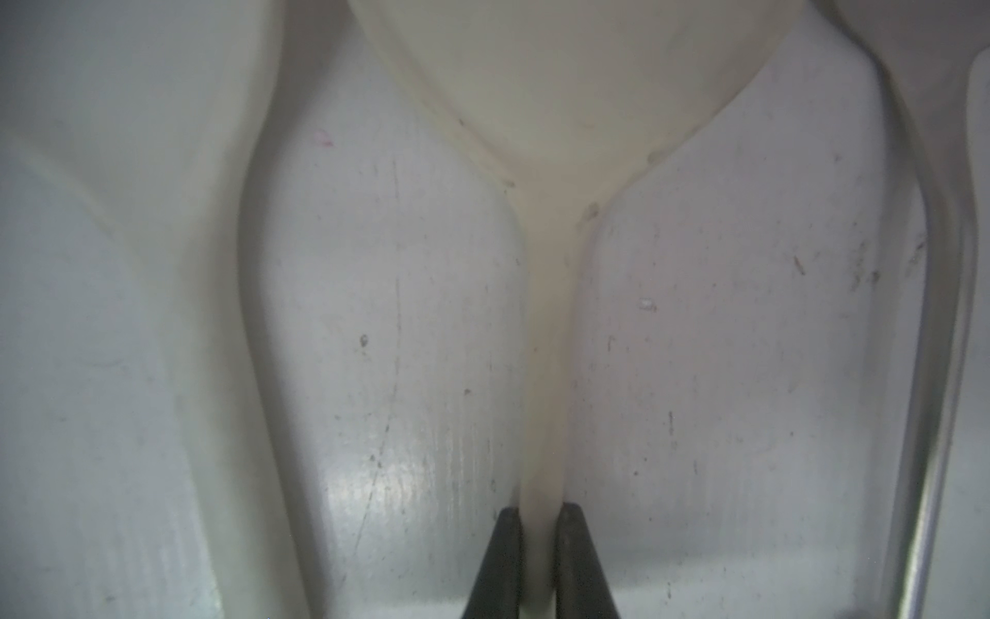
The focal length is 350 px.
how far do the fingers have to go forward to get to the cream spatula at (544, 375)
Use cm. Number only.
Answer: 1.1
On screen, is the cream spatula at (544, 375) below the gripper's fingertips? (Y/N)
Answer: N
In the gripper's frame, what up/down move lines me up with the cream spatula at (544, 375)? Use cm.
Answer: up 3.6
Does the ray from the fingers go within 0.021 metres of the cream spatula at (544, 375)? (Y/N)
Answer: N
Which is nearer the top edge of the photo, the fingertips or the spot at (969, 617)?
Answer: the fingertips
